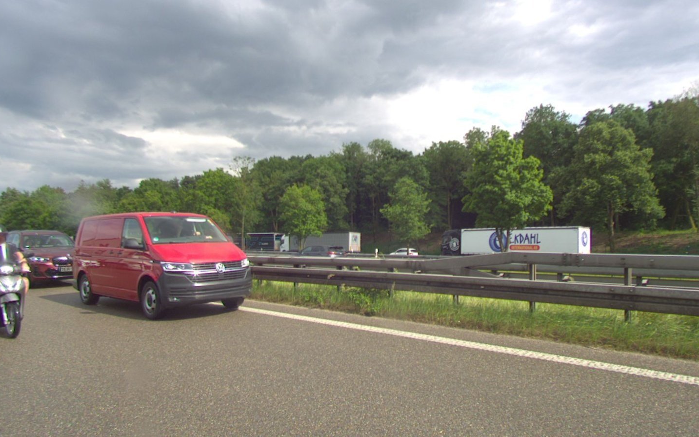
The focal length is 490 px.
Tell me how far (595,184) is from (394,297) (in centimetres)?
4645

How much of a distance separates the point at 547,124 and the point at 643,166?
20.1 meters

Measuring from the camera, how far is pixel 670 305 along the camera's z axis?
5.99 metres

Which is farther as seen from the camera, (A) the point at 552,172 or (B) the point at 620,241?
(B) the point at 620,241

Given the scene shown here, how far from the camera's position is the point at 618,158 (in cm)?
4848

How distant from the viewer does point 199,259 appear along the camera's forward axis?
839 cm

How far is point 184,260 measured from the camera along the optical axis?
8.27 m

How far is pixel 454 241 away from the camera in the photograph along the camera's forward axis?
57963 mm

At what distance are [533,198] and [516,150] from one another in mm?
3819

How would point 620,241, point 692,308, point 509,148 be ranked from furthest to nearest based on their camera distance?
point 620,241
point 509,148
point 692,308

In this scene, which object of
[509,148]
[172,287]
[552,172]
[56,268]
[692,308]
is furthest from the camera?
[552,172]

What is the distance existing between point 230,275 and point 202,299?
63cm

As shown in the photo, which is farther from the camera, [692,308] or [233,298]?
[233,298]

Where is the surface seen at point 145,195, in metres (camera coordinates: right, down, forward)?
(-33.32, -3.67, 79.30)

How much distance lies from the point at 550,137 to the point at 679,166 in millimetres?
15116

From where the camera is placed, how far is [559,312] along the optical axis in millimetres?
7233

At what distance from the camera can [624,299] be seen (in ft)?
20.8

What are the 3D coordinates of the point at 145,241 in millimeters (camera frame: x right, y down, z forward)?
(-3650, 401, 8650)

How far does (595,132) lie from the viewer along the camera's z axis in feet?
171

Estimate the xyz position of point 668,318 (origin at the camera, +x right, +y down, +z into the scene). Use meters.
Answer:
(4.21, 1.29, 6.43)

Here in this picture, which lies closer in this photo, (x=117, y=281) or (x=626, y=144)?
(x=117, y=281)

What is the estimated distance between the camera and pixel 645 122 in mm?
61159

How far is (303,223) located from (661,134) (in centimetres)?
4243
